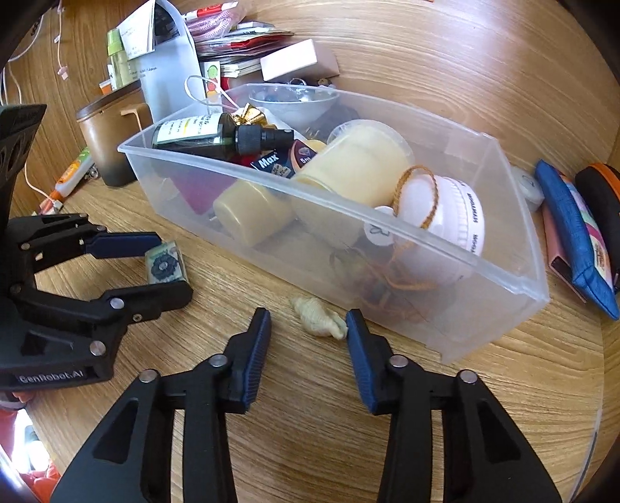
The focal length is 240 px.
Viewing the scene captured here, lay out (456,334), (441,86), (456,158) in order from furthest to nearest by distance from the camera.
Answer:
1. (441,86)
2. (456,158)
3. (456,334)

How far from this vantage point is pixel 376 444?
85 millimetres

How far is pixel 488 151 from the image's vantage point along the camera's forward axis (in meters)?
0.14

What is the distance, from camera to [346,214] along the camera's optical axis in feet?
0.24

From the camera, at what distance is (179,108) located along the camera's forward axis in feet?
0.78

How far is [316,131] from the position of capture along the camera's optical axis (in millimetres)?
225

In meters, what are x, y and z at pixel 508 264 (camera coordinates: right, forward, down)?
(0.086, 0.075, 0.003)

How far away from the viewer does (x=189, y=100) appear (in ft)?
0.73

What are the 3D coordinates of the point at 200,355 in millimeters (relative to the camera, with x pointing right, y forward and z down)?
(-57, 113, 53)

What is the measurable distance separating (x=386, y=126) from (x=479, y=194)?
9.5cm

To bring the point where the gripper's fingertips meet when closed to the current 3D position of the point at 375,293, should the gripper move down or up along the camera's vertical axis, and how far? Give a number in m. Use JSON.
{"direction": "up", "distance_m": 0.021}

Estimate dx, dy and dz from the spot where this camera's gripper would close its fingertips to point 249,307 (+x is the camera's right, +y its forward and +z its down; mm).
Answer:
(-34, 3, -8)

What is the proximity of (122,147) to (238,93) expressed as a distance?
13.7 centimetres

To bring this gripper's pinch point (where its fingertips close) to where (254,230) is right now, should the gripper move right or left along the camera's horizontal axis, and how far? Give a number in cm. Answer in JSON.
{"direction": "left", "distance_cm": 2.6}

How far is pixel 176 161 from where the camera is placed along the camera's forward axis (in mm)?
98

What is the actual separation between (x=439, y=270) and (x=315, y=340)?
0.08m

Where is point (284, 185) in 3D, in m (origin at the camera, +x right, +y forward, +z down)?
(-0.007, 0.080, -0.025)

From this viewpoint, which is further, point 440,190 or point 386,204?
point 386,204

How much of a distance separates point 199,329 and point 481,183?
22.8cm

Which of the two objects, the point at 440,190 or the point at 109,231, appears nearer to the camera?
the point at 440,190

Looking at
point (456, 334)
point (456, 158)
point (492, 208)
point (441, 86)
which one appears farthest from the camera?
point (441, 86)

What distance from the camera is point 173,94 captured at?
22.3 centimetres

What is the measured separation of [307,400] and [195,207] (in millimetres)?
121

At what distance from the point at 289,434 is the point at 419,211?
0.396ft

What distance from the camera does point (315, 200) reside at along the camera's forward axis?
76mm

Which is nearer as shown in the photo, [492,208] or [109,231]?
[492,208]

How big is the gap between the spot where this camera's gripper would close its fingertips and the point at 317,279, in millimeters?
28
